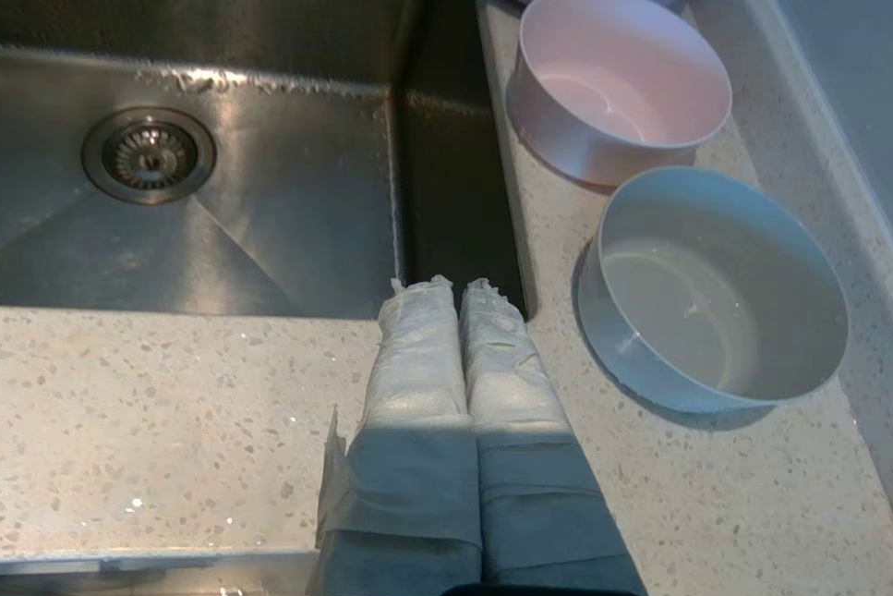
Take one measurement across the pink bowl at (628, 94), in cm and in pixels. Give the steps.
True size ≈ 12.2 cm
Edge pixels: (505, 94), (732, 94)
Size in pixels = 732 - 505 = 227 px
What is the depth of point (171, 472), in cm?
22.2
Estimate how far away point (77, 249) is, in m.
0.503
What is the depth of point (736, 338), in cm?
29.3
